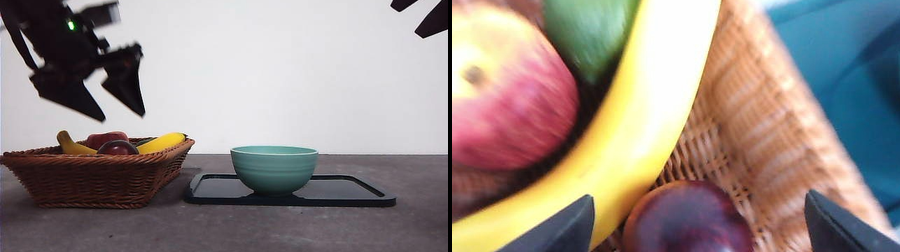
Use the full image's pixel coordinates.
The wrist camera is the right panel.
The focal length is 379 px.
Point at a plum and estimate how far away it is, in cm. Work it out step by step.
Location: (687, 245)
Edges: (621, 246), (753, 246)
Apparent span = 753 − 621 = 132 px
Real span ≈ 5.7 cm
Depth = focal length × real span ÷ apparent span = 379 × 5.7 ÷ 132 = 16.4 cm
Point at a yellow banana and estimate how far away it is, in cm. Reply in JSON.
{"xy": [644, 103], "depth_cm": 18.6}
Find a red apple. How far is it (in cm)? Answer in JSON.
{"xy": [499, 87], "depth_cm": 16.3}
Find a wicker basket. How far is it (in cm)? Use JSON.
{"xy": [762, 128], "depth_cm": 20.5}
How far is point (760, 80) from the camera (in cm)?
19.9
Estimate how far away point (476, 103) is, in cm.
16.1
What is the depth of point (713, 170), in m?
0.229
